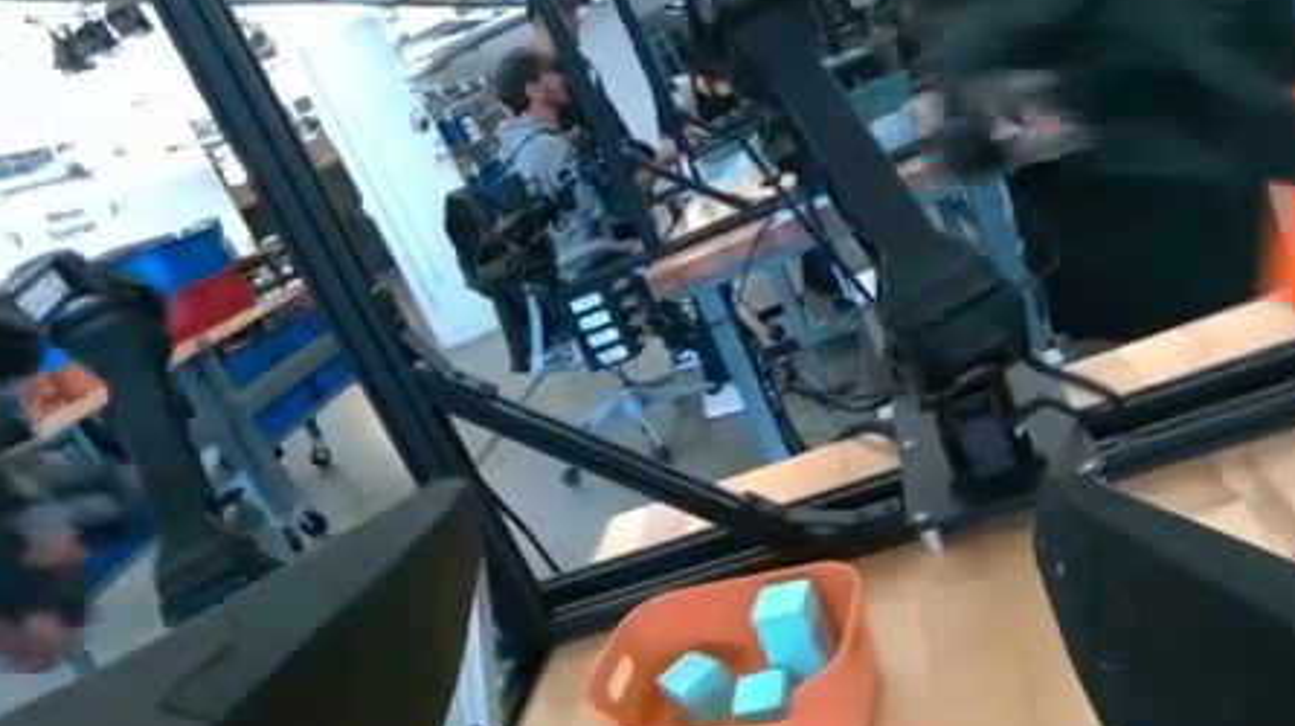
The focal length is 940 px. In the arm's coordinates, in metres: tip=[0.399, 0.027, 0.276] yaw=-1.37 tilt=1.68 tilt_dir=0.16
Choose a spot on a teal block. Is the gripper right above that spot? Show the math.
Teal block: at (788, 608)
Where the gripper would land: below the image
Offset right in the image ≈ -0.041 m
Offset up in the image ≈ 0.351 m
Image right, in the arm's axes = (cos(yaw), sin(yaw)) = (cos(-1.37), sin(-1.37)) = (0.199, -0.980)
Image up, in the arm's axes = (-sin(yaw), cos(yaw)) = (0.980, 0.199)
Move = offset right × image right + offset up × image up = -0.041 × (0.199, -0.980) + 0.351 × (0.980, 0.199) = (0.336, 0.110) m
Target = tip + move = (0.399, 0.027) + (0.336, 0.110) = (0.735, 0.137) m
Distance to move = √(0.336² + 0.110²) = 0.354 m
Lined up (within 0.02 m)? 0.354 ≥ 0.02, so no
